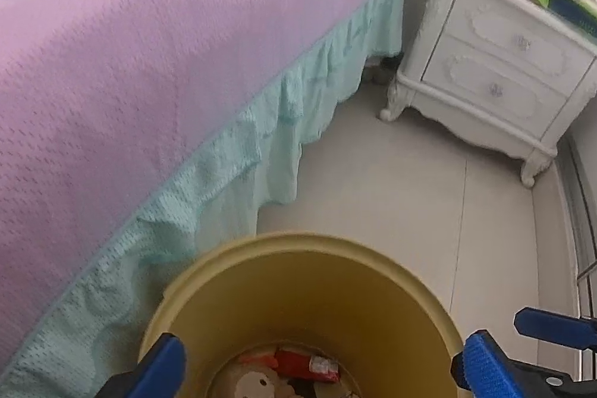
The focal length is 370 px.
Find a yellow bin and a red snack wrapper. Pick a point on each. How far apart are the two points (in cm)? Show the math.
Yellow bin: at (338, 296), depth ≈ 39.0 cm
Red snack wrapper: at (291, 363), depth ≈ 49.2 cm
Offset across the image ≈ 12.9 cm
Depth offset = 49.2 − 39.0 = 10.2 cm
Straight-line distance = √(offset across the image² + depth offset²) = √(12.9² + 10.2²) = 16.4 cm
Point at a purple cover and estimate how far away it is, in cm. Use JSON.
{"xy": [33, 84], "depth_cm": 10.5}
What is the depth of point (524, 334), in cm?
19.9
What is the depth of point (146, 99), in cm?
17.4
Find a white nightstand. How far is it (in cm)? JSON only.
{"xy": [493, 65], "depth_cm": 72.1}
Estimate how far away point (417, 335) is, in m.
0.347
